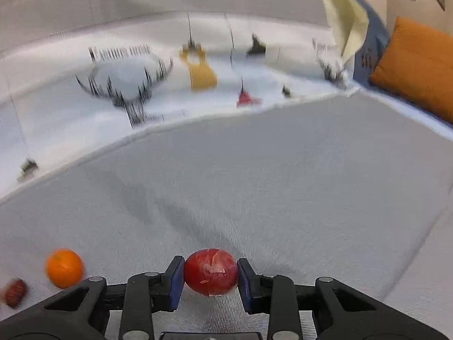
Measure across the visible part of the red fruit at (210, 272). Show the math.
Physical span ≈ 2.6 cm
Opposite edges: (210, 248), (210, 296)
Span in the image = 296 - 248 = 48 px
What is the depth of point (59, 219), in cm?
26.5
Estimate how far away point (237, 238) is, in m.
0.231
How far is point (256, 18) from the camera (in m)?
0.496
